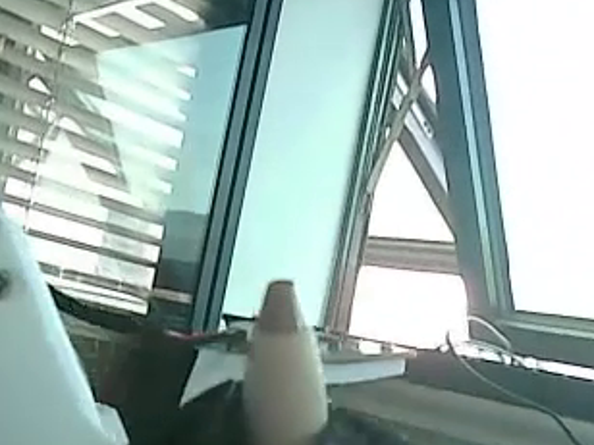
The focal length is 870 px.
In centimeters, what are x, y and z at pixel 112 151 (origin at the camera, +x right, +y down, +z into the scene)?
(-16.4, -6.3, 78.6)

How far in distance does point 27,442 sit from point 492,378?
40.2 centimetres

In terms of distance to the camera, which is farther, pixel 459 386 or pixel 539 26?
pixel 539 26

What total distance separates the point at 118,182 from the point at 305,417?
2.284 feet

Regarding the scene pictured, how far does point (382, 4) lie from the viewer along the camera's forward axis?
3.069 feet

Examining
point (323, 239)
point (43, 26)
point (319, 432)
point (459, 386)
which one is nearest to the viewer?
point (319, 432)

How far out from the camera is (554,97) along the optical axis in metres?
0.897

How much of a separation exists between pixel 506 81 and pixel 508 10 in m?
0.075

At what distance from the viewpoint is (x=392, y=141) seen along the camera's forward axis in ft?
3.118

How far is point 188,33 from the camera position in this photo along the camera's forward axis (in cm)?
83.3

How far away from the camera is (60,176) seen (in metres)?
0.757

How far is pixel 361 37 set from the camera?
35.98 inches

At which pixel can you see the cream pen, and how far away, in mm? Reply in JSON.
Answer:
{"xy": [280, 366], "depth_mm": 114}

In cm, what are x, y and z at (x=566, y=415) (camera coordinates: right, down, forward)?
(14.9, 10.7, 47.3)

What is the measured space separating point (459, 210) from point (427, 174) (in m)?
0.091

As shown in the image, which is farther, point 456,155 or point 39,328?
point 456,155

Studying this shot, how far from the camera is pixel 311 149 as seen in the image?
867 mm

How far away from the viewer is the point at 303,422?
115 mm
